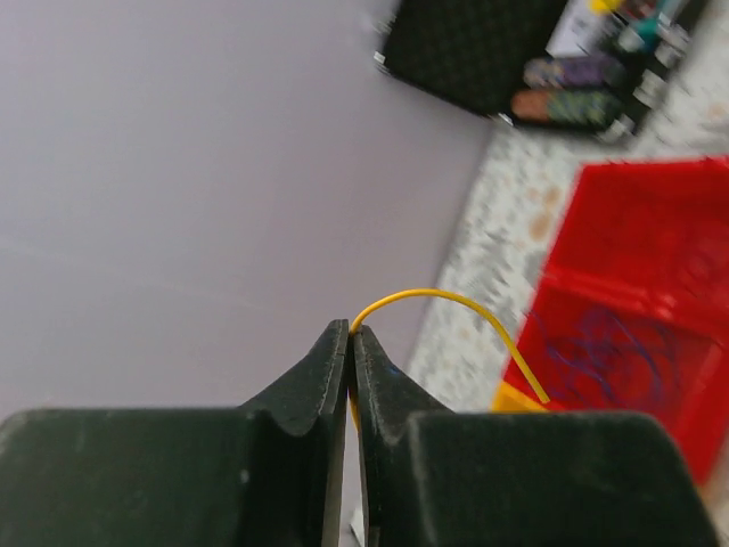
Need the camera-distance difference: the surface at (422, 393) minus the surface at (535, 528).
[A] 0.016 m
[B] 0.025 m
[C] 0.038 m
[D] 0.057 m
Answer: [D]
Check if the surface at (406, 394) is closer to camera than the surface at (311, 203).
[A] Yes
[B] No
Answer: [A]
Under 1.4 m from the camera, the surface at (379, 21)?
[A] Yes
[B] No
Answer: [A]
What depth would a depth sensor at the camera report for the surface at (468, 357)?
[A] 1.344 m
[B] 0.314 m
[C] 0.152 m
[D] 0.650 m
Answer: [D]
